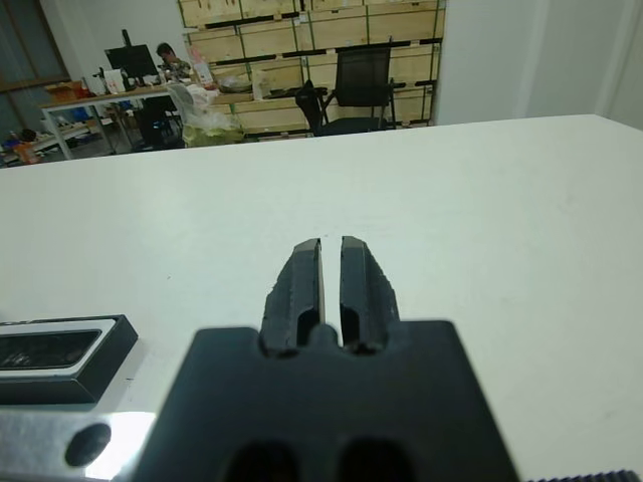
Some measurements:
> Can you tell if the spot at (388, 142) is more than 1000 mm away from the camera?
Nope.
> Tell me how much more distant the spot at (344, 72) is than the spot at (78, 178). Answer in mm.
by 1899 mm
> How far away does the spot at (488, 294) sit from the point where this was shot, in mm?
Approximately 207 mm.
> Give the depth of the spot at (601, 461) relative to the camera. Answer in mm.
The camera is 120 mm from the spot at (601, 461).
> Compare the depth of the spot at (543, 286) and the spot at (437, 75); which is closer to the camera?
It's the spot at (543, 286).
> How far is it from the spot at (388, 142) over to the spot at (488, 294), in mm?
Looks like 417 mm.
